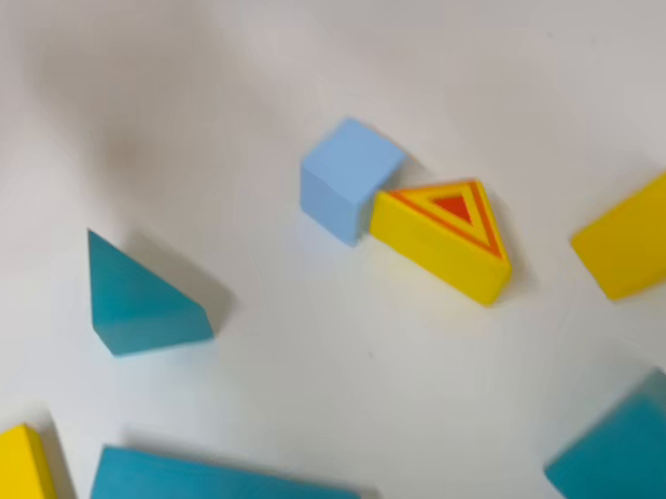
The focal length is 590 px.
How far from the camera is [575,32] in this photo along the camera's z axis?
1.063 ft

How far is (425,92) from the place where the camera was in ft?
0.980

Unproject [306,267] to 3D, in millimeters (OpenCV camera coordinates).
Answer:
(-13, 7, 250)

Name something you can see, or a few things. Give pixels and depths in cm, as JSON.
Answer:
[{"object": "teal block", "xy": [637, 453], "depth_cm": 20.7}, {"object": "pale blue cube", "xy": [347, 177], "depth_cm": 24.0}, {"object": "yellow triangle", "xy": [440, 236], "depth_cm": 23.7}, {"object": "yellow wedge", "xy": [650, 230], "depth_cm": 25.1}, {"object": "teal wedge", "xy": [136, 303], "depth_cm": 21.3}]

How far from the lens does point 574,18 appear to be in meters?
0.328

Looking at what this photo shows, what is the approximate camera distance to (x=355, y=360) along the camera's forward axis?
232 millimetres

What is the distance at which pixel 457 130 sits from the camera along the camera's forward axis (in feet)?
0.949

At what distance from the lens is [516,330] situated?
0.803ft

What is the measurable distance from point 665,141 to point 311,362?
0.180 m

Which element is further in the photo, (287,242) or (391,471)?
(287,242)

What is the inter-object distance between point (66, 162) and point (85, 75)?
0.052 meters

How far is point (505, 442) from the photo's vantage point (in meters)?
0.224

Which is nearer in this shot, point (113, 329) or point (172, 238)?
point (113, 329)

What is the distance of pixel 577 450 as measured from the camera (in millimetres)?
216

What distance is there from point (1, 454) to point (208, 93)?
0.182 meters

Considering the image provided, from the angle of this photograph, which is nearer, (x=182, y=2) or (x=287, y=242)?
(x=287, y=242)

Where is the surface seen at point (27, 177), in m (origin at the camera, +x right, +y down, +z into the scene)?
(-0.144, -0.033, 0.258)

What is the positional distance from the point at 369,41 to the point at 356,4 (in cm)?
2.6
